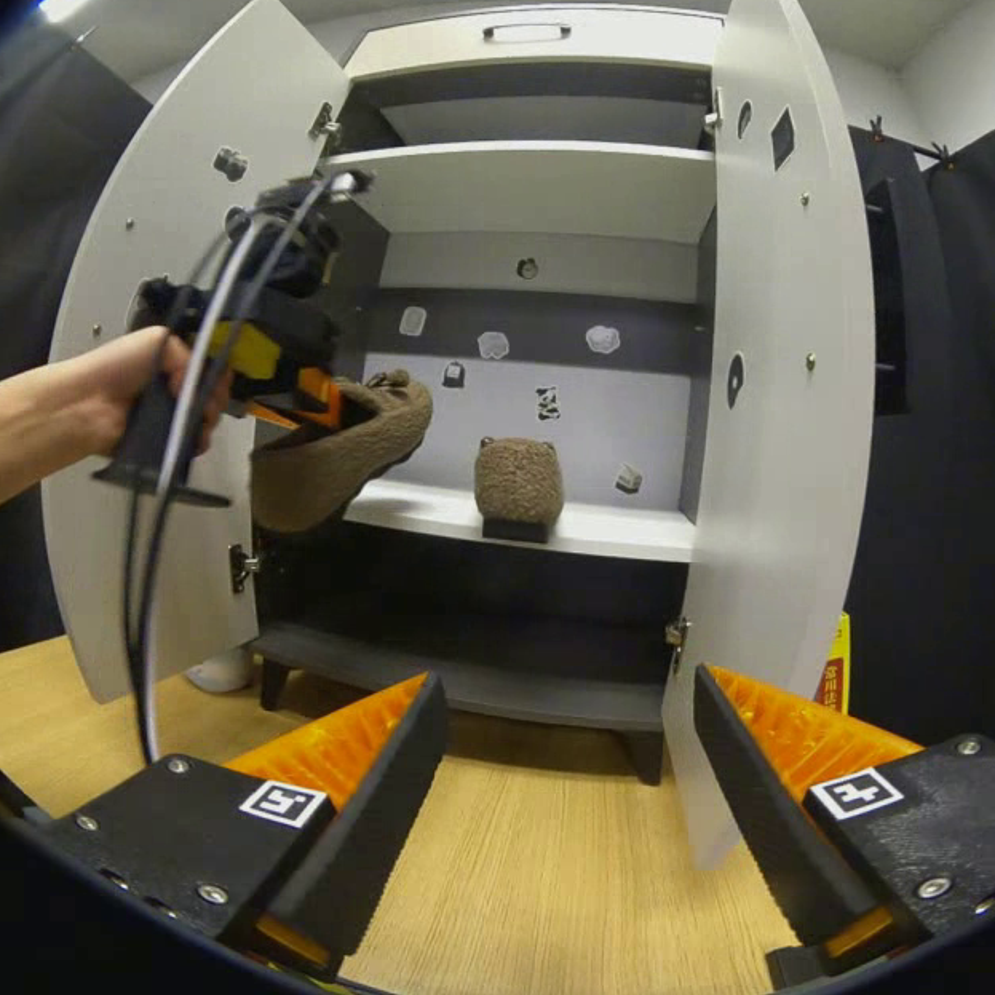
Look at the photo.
what is distance of the shelved slipper @ column 516, row 483 to the camera
Answer:
About 39.5 centimeters
Set the gripper width for the shelved slipper @ column 516, row 483: how wide is it?
Answer:
About 7.0 centimeters
What distance is the dark bottom shelf @ column 479, row 679 from the camera at?
Answer:
About 46.1 centimeters
